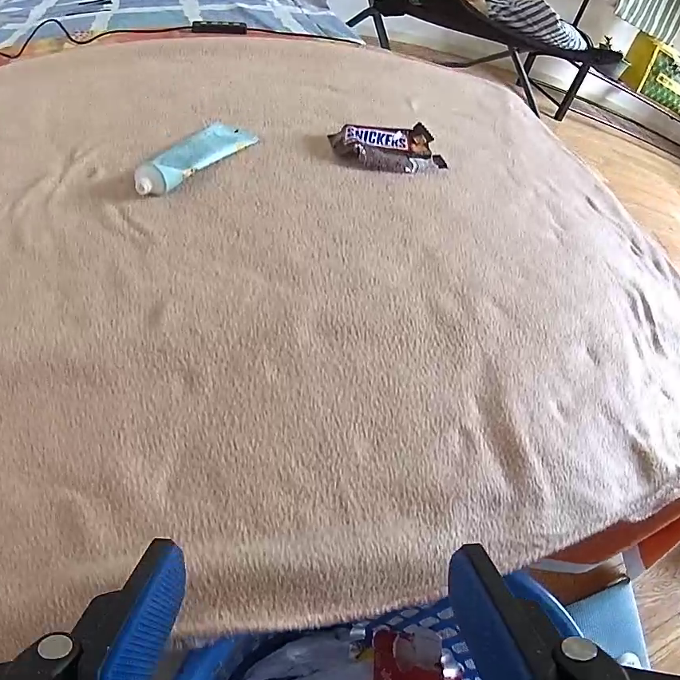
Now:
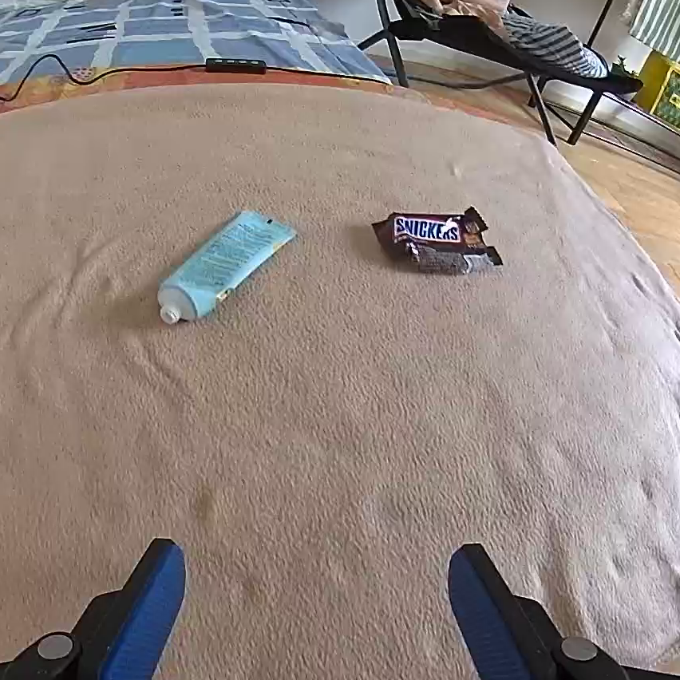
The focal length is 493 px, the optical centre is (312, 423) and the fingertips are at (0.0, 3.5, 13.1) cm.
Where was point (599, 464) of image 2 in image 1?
[538, 323]
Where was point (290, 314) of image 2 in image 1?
[246, 190]
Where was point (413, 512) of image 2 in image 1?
[345, 331]
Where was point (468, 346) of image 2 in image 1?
[408, 221]
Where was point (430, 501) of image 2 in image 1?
[363, 324]
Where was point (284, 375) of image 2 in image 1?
[236, 229]
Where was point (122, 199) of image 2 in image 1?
[111, 118]
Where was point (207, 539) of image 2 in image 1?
[155, 338]
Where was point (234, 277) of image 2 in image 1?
[200, 162]
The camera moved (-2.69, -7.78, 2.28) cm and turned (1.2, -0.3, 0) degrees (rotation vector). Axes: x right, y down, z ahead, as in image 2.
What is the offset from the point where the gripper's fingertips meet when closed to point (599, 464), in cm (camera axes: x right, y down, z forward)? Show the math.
In image 1: (538, 323)
Lens distortion: too large to triangulate
Depth ≈ 24.8 cm
Right of the camera ≈ 16.5 cm
Down from the camera ≈ 2.3 cm
From the fingertips = (right, down, depth) - fingertips = (16.5, 2.3, 24.8) - (0.0, 3.5, 13.1) = (16.5, -1.2, 11.7) cm
If I closed now, would that point be between the fingertips? no
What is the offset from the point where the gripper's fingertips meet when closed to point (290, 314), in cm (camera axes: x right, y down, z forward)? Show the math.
In image 1: (246, 190)
Lens distortion: too large to triangulate
Depth ≈ 25.2 cm
Right of the camera = (x - centre x) · depth / focal length = (290 - 312) · 25.2 / 493 = -1.1 cm
Down from the camera = (y - centre y) · depth / focal length = (314 - 423) · 25.2 / 493 = -5.6 cm
From the fingertips = (right, down, depth) - fingertips = (-1.1, -5.6, 25.2) - (0.0, 3.5, 13.1) = (-1.1, -9.1, 12.1) cm
If I closed now, would that point be between the fingertips? no
